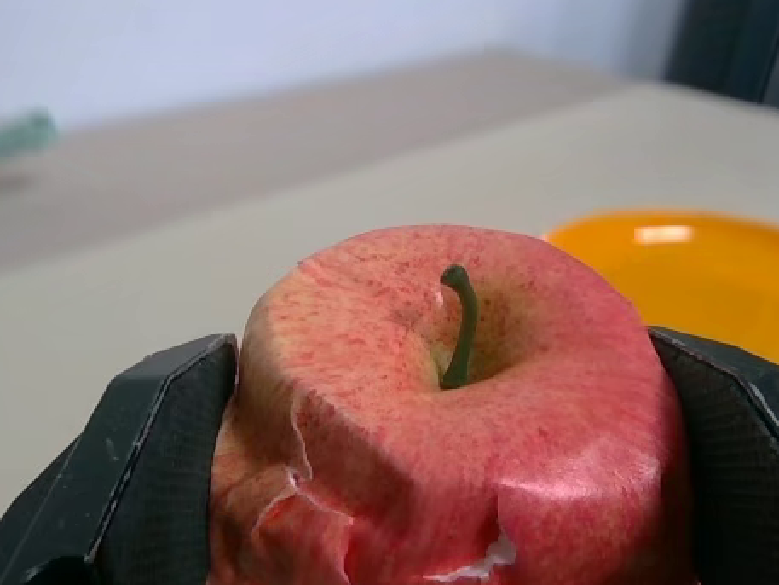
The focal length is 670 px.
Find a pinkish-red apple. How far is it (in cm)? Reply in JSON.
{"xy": [430, 539], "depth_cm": 6.8}
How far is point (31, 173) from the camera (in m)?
0.420
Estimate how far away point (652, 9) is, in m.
1.012
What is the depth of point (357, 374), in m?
0.083
